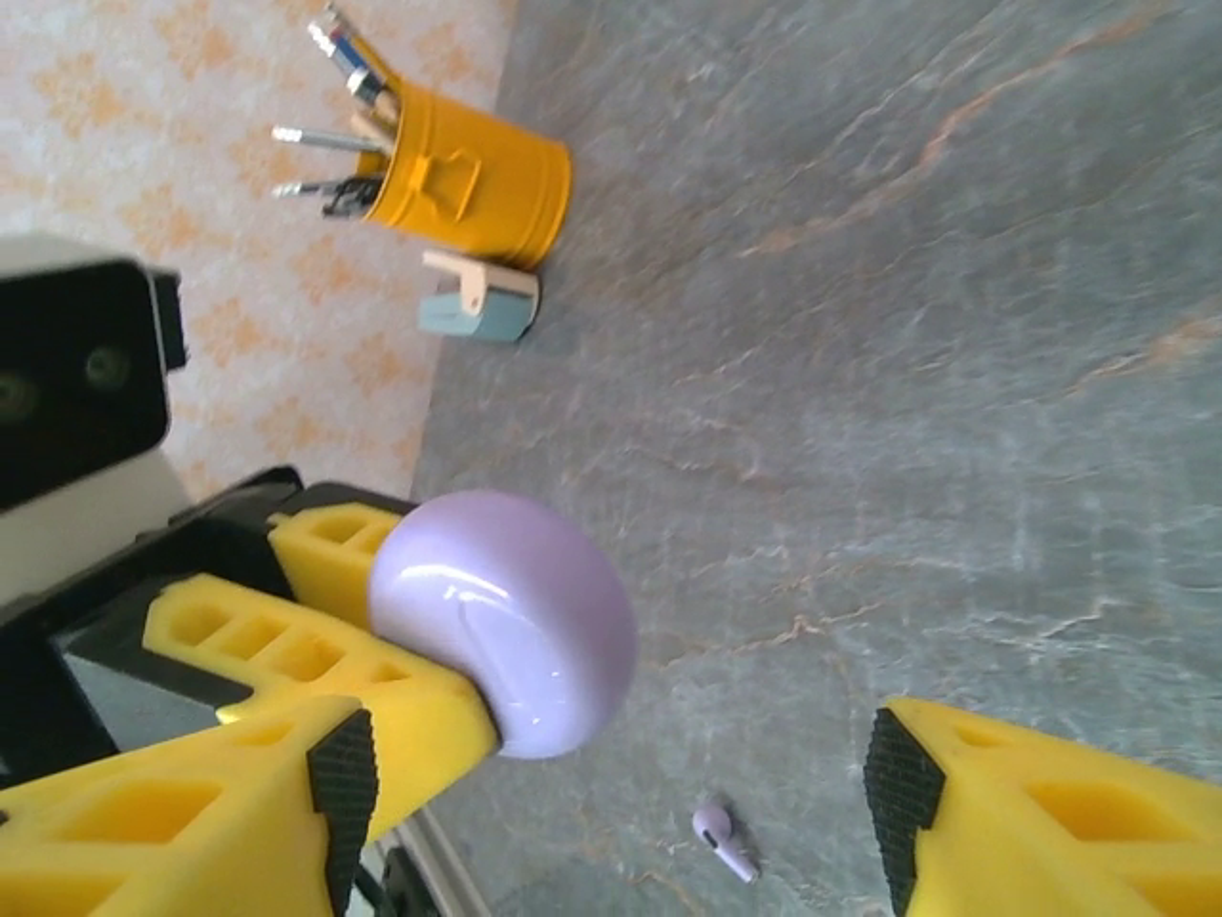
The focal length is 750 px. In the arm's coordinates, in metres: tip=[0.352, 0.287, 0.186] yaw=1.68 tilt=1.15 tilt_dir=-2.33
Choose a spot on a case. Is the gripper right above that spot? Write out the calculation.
Case: at (508, 623)
Spot straight below the gripper: (1170, 714)
Error right in the picture ≈ -0.023 m
Error up in the picture ≈ 0.015 m
Picture right, in the arm's axes = (cos(yaw), sin(yaw)) = (cos(1.68), sin(1.68)) = (-0.109, 0.994)
Picture up, in the arm's axes = (-sin(yaw), cos(yaw)) = (-0.994, -0.109)
Move = error right · picture right + error up · picture up = -0.023 · (-0.109, 0.994) + 0.015 · (-0.994, -0.109) = (-0.012, -0.024) m
Target = tip + move = (0.352, 0.287) + (-0.012, -0.024) = (0.340, 0.263) m
Length of the move = √((-0.012)² + (-0.024)²) = 0.027 m
Lined up (within 0.02 m)? 0.027 ≥ 0.02, so no
